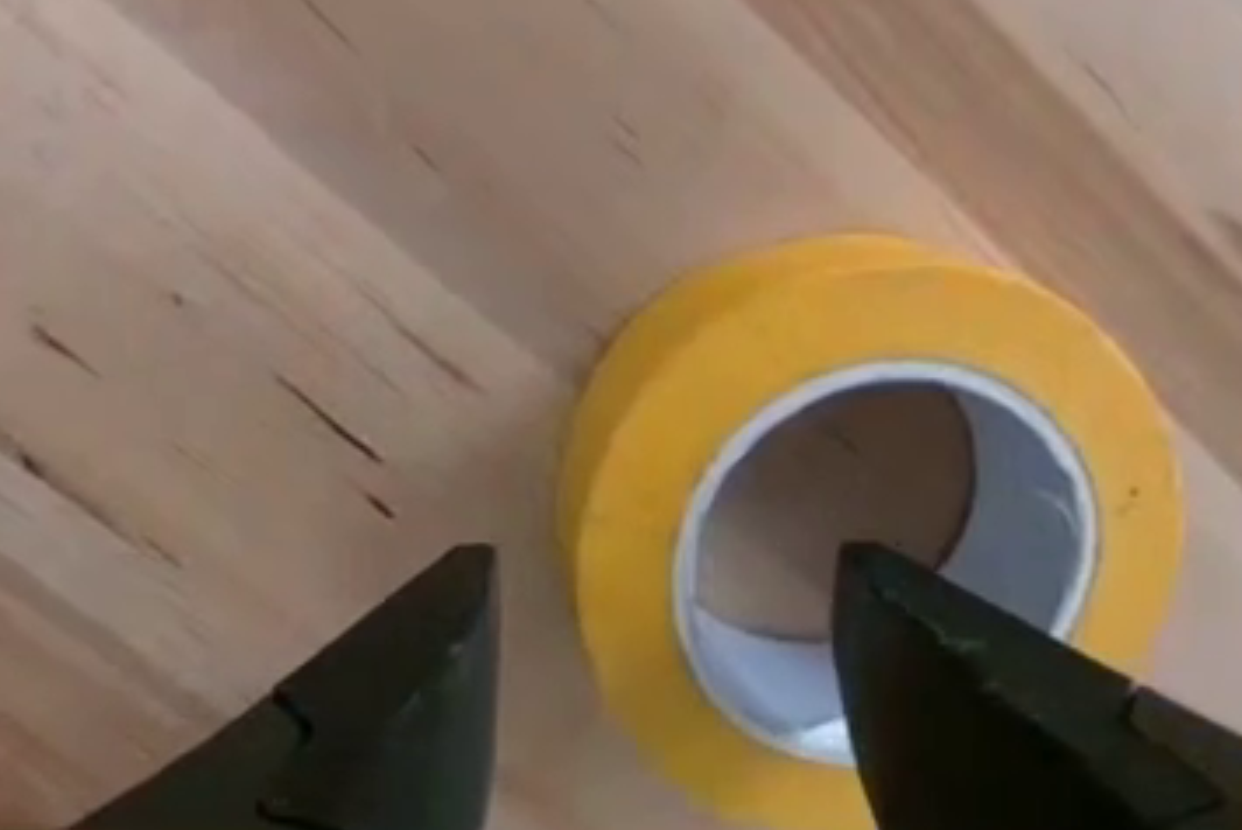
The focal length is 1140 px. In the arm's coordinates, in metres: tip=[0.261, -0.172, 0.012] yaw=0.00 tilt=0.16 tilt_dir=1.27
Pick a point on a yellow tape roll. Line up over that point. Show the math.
Yellow tape roll: pixel (827, 316)
Going straight down, the gripper lands at: (671, 555)
Error right in the picture ≈ 0.015 m
Error up in the picture ≈ 0.025 m
Picture right, in the arm's axes = (cos(yaw), sin(yaw)) = (cos(0.00), sin(0.00)) = (1.000, 0.000)
Picture up, in the arm's axes = (-sin(yaw), cos(yaw)) = (0.000, 1.000)
Move = error right · picture right + error up · picture up = 0.015 · (1.000, 0.000) + 0.025 · (0.000, 1.000) = (0.015, 0.025) m
Target = tip + move = (0.261, -0.172) + (0.015, 0.025) = (0.276, -0.147) m
Length of the move = √(0.015² + 0.025²) = 0.029 m
Lined up before the move (within 0.02 m)? 0.029 ≥ 0.02, so no
